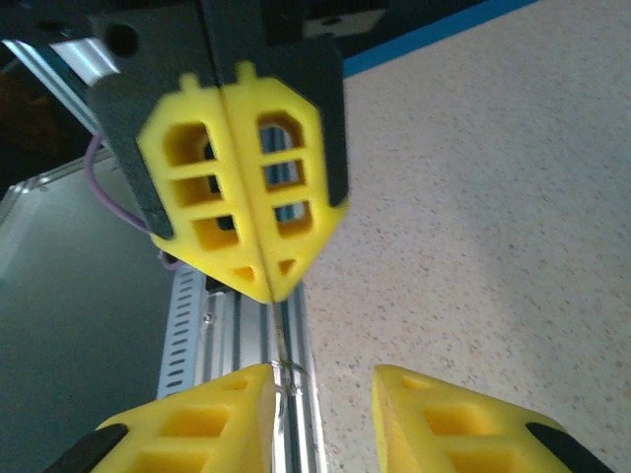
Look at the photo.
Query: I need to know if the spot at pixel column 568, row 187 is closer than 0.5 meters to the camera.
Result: yes
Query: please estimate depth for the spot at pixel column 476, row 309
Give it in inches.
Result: 12.3 inches
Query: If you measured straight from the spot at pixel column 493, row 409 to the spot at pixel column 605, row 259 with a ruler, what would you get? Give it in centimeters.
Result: 30.4 centimeters
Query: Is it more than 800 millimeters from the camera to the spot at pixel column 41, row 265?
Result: no
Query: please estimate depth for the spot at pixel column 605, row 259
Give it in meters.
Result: 0.300 meters
